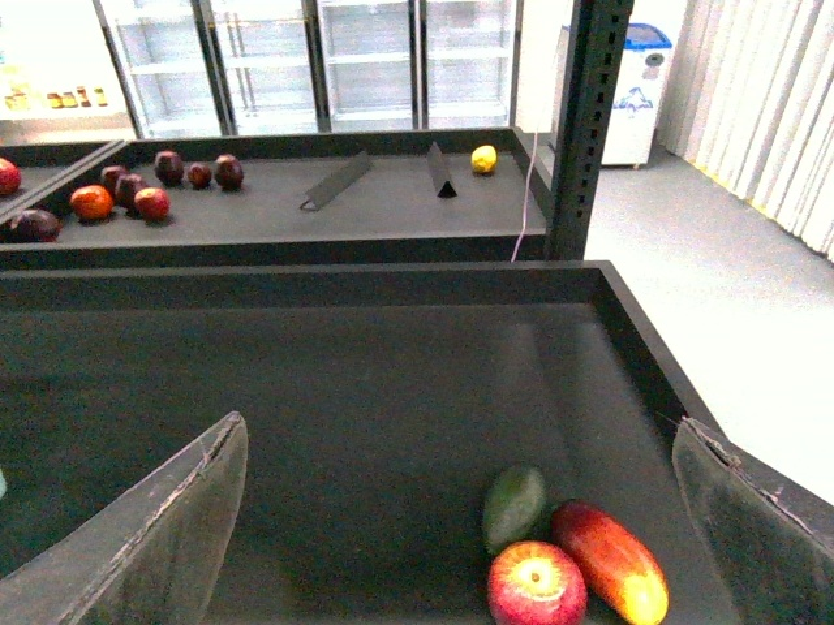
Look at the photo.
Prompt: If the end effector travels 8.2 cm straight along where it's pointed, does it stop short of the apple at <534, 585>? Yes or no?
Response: Yes.

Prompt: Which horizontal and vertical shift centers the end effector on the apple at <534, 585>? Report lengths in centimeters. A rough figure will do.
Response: Right by 9 cm, down by 32 cm.

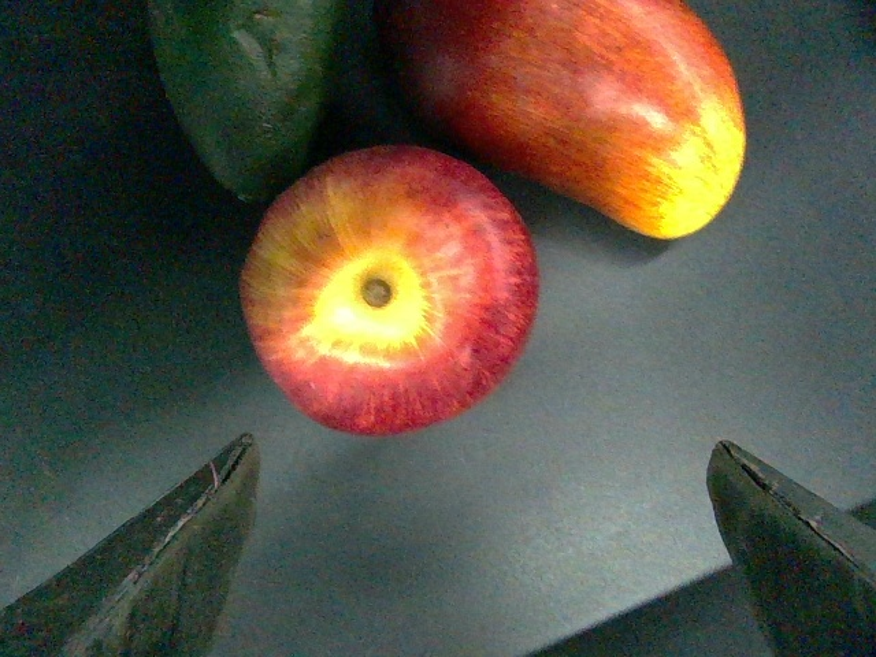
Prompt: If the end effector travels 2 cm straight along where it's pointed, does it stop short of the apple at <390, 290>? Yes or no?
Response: Yes.

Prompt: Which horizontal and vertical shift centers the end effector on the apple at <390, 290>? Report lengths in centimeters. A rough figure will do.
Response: Left by 2 cm, up by 1 cm.

